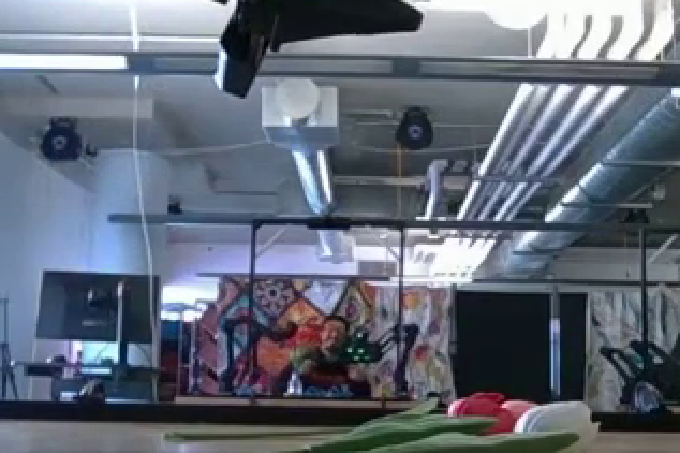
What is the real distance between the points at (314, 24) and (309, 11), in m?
0.006
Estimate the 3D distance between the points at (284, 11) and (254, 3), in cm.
1.9
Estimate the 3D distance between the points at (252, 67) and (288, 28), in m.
0.038
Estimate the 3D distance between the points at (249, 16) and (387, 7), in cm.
7.2
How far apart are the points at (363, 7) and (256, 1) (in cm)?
5.5
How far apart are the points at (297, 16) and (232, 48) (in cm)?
5.0
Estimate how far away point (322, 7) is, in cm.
35.7
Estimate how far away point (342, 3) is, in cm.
36.1
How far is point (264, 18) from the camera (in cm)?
36.6
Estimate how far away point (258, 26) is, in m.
0.372
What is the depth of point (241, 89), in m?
0.404
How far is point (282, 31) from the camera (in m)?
0.360
